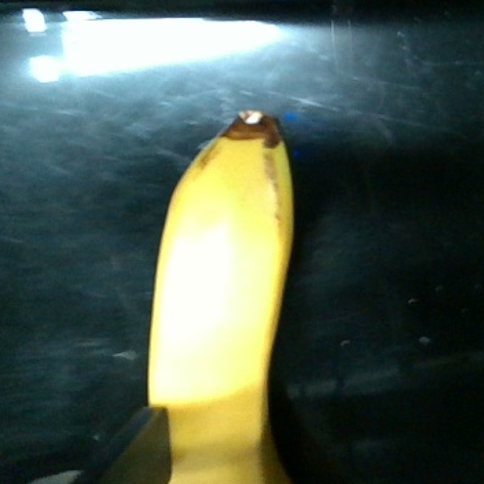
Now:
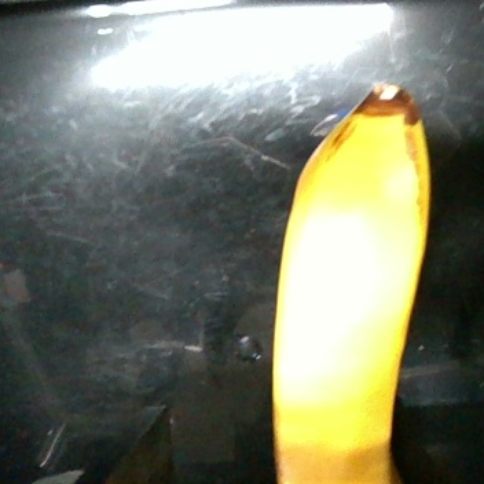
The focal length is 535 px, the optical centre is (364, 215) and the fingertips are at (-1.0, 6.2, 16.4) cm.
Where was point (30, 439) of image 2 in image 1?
out of view
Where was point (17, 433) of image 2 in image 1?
out of view
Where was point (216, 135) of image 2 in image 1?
[152, 143]
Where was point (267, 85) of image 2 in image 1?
[200, 98]
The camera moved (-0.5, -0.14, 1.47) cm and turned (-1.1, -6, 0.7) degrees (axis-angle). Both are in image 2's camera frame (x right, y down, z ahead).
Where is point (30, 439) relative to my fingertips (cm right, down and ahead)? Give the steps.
Same point in image 1: out of view, so can't triangulate
Depth ≈ 18.0 cm
Right of the camera ≈ -11.4 cm
Down from the camera ≈ 7.6 cm
From the fingertips = (right, down, depth) - fingertips = (-11.4, 7.6, 18.0) - (-1.0, 6.2, 16.4) = (-10.4, 1.4, 1.6) cm
Between the fingers? no
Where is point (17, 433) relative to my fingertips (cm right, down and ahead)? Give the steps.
Same point in image 1: out of view, so can't triangulate
Depth ≈ 17.9 cm
Right of the camera ≈ -11.8 cm
Down from the camera ≈ 7.4 cm
From the fingertips = (right, down, depth) - fingertips = (-11.8, 7.4, 17.9) - (-1.0, 6.2, 16.4) = (-10.8, 1.2, 1.5) cm
Between the fingers? no
